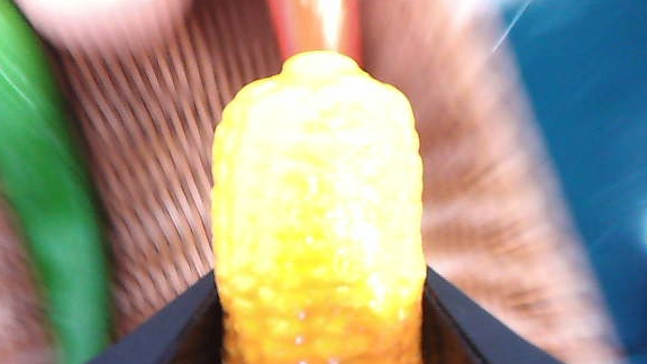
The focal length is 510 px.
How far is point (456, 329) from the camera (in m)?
0.089
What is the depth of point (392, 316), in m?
0.090
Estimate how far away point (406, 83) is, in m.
0.178
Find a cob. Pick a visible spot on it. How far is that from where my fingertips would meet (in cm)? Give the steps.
Where the fingertips would meet: at (326, 278), depth ≈ 12.3 cm
Cob: at (319, 257), depth ≈ 8.6 cm
Ahead = object depth - fingertip depth = 8.6 - 12.3 = -3.7 cm
Right of the fingertips ≈ -0.1 cm
Down from the fingertips ≈ -1.2 cm
Distance = √(ahead² + right² + down²) = √((-3.7)² + (-0.1)² + (-1.2)²) = 3.9 cm
